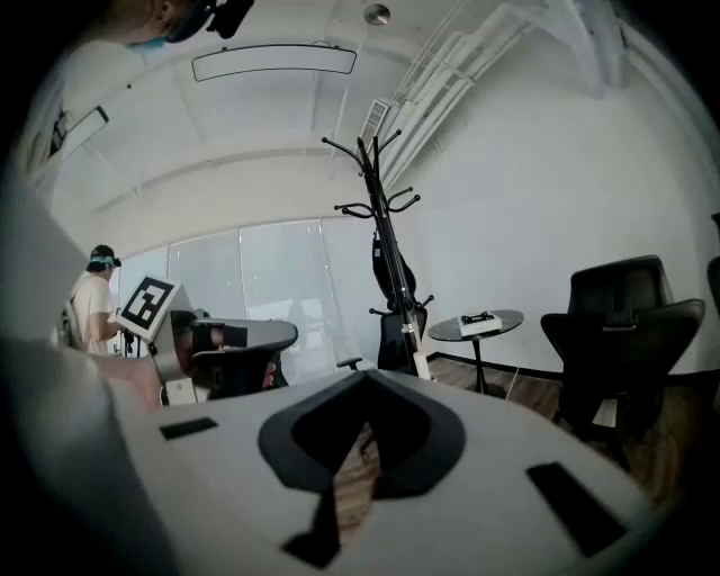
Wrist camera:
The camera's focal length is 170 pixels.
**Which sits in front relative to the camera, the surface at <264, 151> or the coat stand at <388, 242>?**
coat stand at <388, 242>

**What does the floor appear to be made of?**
The floor appears to be made of wood or wood-effect planks.

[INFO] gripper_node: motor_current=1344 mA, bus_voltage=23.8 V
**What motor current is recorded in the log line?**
1344 mA

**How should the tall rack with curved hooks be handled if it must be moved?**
Hold its pole and keep it upright.

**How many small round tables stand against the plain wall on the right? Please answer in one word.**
One

